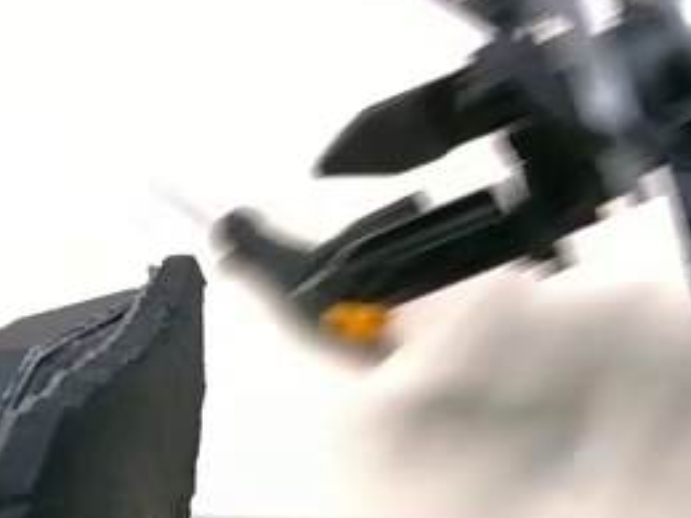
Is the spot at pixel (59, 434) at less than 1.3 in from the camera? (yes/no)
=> No
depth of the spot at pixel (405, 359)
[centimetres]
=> 37.3 cm
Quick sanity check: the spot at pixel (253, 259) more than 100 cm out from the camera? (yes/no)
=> No
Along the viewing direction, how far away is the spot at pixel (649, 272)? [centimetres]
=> 43.0 cm
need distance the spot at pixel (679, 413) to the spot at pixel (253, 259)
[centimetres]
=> 16.8 cm
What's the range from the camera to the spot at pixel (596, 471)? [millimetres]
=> 328 mm
